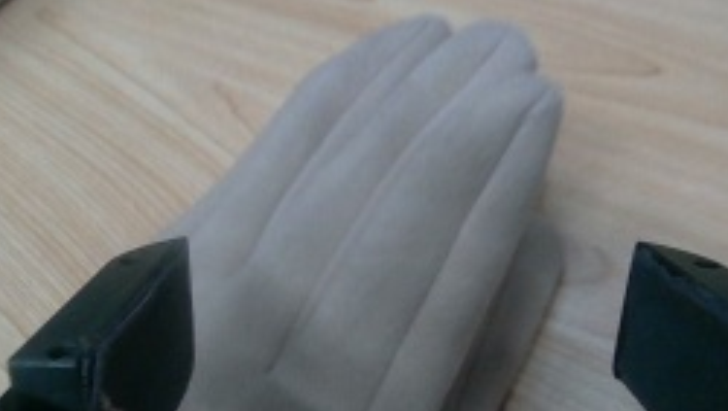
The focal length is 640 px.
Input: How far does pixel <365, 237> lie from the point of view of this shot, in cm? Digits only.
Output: 12.1
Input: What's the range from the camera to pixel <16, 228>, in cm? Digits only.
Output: 19.8
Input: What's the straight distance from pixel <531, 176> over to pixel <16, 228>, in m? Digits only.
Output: 0.162
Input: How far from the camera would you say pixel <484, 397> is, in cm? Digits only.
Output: 13.2
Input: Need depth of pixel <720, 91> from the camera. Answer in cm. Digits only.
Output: 16.9
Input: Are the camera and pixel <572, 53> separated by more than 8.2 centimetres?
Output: Yes.
